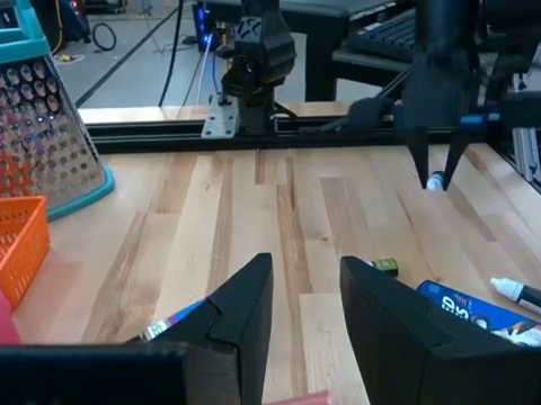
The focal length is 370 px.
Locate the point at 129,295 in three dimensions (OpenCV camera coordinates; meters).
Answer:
(-0.134, 0.088, 0.345)

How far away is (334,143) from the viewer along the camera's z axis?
0.563 meters

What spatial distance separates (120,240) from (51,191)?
0.367ft

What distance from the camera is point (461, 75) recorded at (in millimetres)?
322

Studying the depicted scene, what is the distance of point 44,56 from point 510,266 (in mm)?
524

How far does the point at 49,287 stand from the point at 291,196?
282 millimetres

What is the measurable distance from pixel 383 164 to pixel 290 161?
0.134 m

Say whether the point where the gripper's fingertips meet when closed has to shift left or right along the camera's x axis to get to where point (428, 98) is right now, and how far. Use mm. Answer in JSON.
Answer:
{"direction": "right", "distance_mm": 129}

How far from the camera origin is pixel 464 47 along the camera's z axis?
0.332 m

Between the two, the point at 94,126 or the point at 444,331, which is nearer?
the point at 444,331

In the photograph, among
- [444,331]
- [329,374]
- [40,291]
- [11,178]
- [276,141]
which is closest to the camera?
[444,331]

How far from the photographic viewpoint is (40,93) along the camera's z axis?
39.0 cm

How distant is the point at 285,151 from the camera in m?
0.556

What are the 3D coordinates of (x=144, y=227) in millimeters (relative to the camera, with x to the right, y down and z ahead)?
(-145, 29, 423)

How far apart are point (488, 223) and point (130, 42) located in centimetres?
443.4

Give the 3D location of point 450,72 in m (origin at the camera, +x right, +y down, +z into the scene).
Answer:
(0.164, -0.118, 0.330)

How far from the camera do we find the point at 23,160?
0.405 meters

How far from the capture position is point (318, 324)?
1.032 feet

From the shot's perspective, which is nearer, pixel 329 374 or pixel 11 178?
pixel 329 374

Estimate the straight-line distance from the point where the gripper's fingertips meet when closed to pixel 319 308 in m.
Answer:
0.233

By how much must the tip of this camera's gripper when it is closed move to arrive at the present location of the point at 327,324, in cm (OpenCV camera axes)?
(3.8, 8.6, 20.5)

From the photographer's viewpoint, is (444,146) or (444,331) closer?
(444,331)

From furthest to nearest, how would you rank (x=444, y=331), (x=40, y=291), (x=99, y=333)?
1. (x=40, y=291)
2. (x=99, y=333)
3. (x=444, y=331)

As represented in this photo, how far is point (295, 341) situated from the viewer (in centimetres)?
30.2

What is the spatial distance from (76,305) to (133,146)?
0.288 meters

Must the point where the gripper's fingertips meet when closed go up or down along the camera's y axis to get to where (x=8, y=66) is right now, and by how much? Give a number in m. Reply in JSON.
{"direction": "up", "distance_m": 0.156}

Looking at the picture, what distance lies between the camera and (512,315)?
0.880 feet
